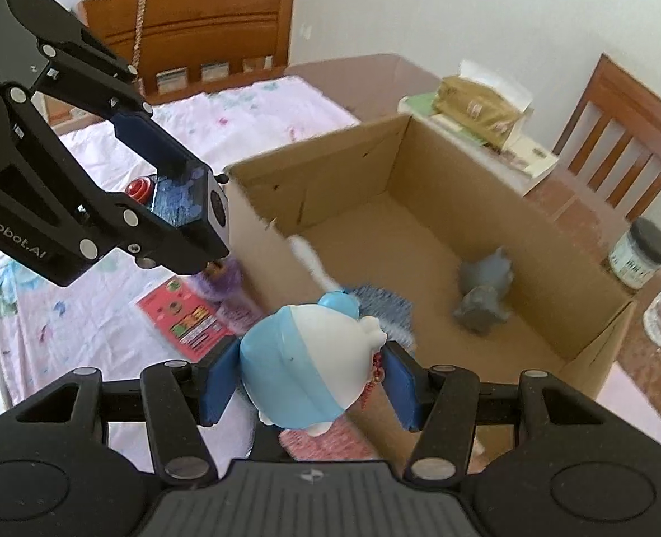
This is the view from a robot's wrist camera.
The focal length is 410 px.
1. camera to the spot at pixel (x=97, y=408) distance pls
I need it in cm.
7.1
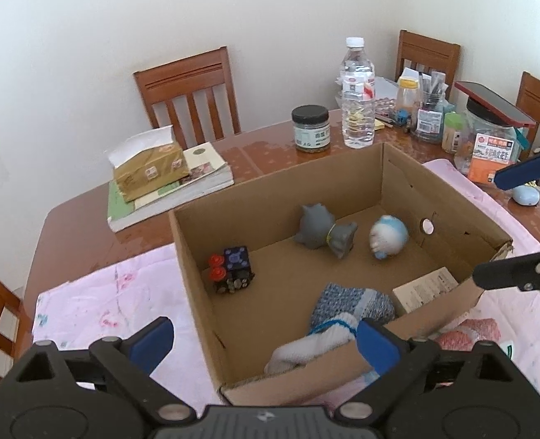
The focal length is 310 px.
2. camera to the spot at pixel (x=377, y=275) distance pls
I need it in cm.
34.9
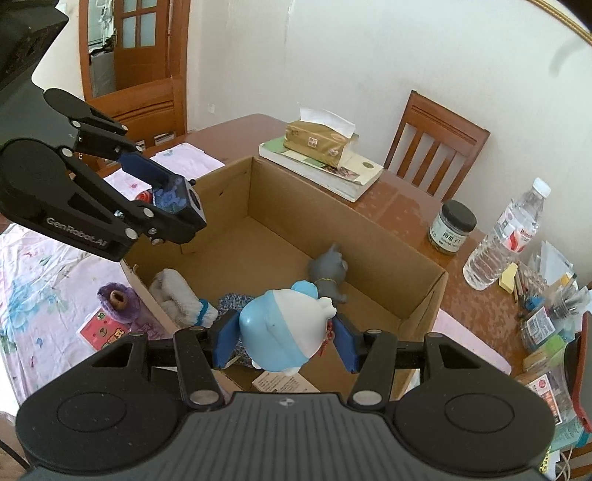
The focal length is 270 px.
3. camera to the spot at pixel (x=398, y=124) distance pls
I need it in cm.
110.0
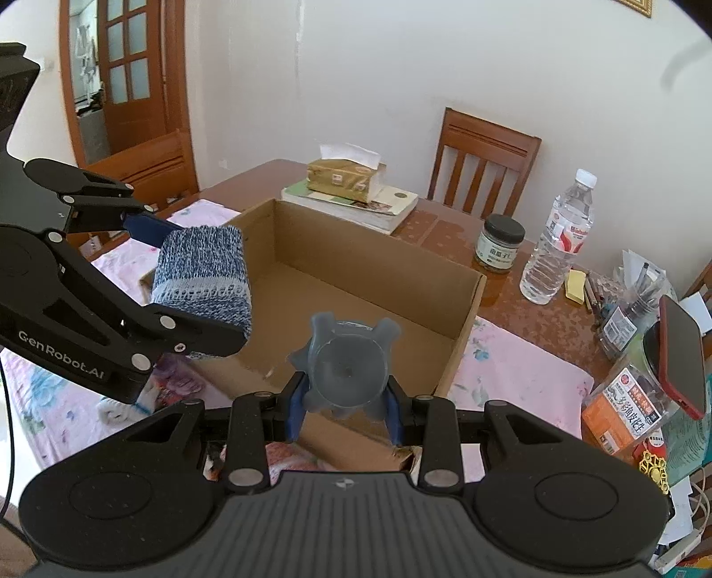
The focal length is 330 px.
4. camera to the spot at pixel (x=353, y=524) distance pls
I need it in cm.
4.5
